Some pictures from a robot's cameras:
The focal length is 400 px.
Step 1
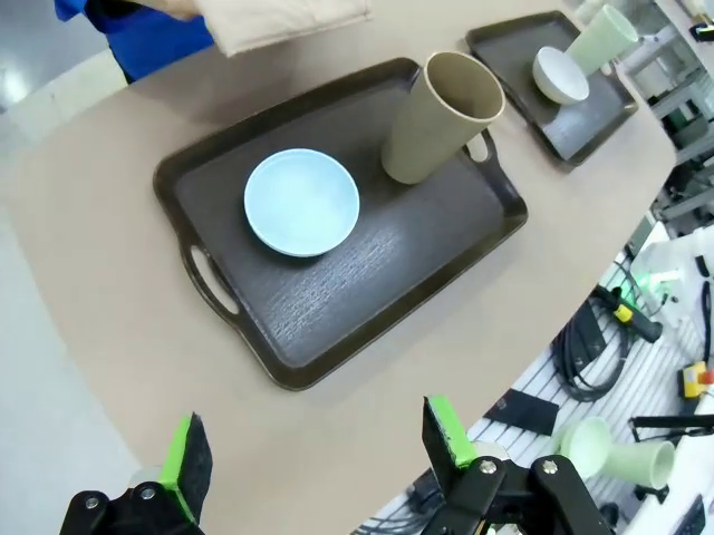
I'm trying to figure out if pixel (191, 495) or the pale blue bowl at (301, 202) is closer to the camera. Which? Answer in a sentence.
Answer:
Pixel (191, 495) sits closer.
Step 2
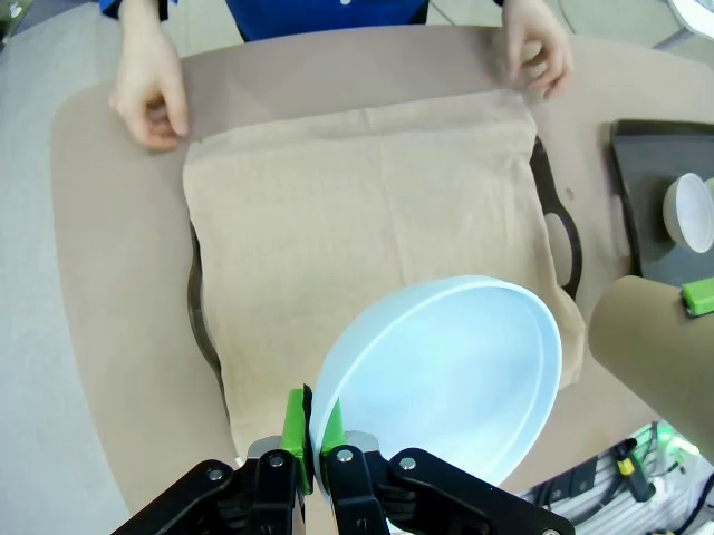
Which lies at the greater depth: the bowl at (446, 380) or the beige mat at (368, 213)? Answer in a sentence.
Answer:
That would be the beige mat.
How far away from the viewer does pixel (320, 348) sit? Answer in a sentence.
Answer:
It's roughly 39.7 centimeters from the lens.
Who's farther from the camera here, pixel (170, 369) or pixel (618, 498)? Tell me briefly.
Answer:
Looks like pixel (618, 498).
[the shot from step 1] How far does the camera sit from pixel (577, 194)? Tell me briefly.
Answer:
Approximately 57.5 centimeters.
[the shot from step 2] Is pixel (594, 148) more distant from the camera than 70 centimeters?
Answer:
no
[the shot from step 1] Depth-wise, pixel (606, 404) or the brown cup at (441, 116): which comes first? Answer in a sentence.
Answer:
The brown cup at (441, 116) is in front.
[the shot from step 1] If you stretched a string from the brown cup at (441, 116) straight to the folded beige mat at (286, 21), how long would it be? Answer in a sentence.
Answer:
That's roughly 17.2 centimeters.
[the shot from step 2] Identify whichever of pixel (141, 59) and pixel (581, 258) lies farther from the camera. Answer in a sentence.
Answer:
Pixel (581, 258), it's more distant.
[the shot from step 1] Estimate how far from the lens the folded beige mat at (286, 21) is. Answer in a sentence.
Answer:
I'd estimate 32.7 centimeters.
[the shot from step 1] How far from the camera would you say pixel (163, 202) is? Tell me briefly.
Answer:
Approximately 38.6 centimeters.
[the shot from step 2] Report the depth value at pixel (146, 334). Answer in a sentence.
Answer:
The camera is 38.2 centimeters from pixel (146, 334).
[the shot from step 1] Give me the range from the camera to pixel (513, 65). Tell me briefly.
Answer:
About 60.5 centimeters from the camera.
